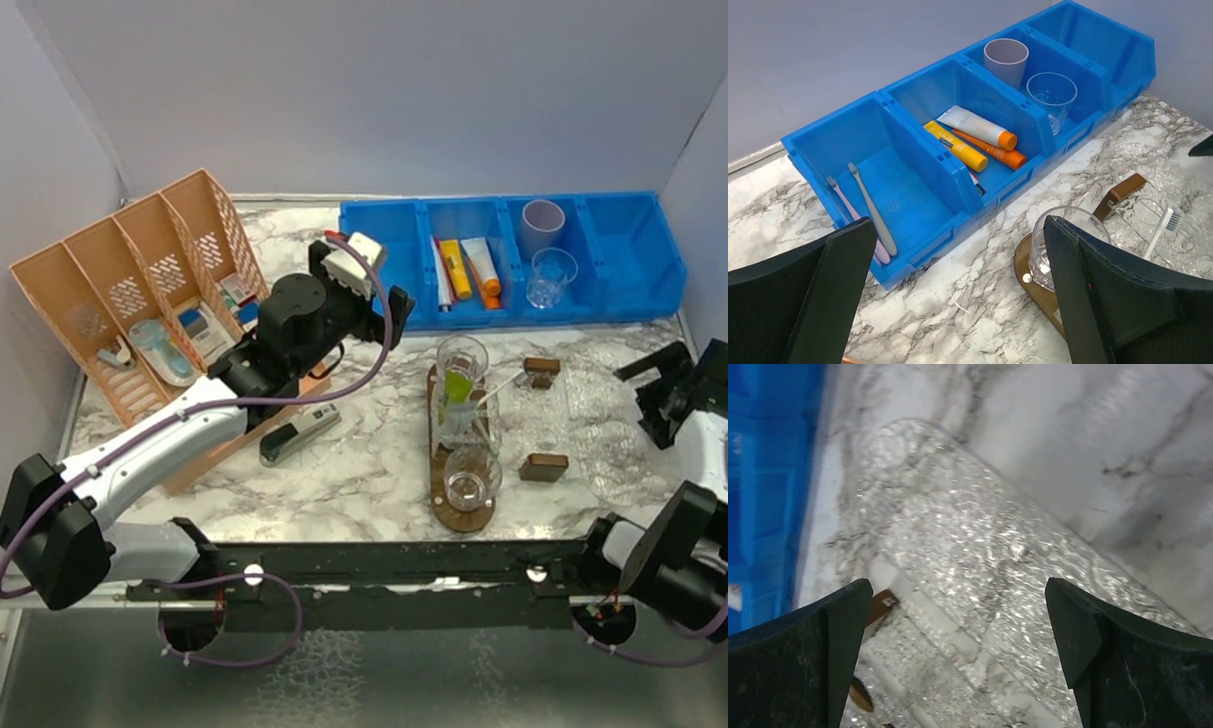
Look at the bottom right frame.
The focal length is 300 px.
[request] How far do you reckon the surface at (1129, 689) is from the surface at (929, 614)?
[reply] 19.5 cm.
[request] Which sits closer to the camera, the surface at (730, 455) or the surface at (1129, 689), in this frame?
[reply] The surface at (1129, 689).
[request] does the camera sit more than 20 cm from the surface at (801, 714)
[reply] No.
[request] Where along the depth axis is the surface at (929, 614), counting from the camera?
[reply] 25.3 cm.
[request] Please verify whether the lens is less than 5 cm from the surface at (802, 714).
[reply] No.
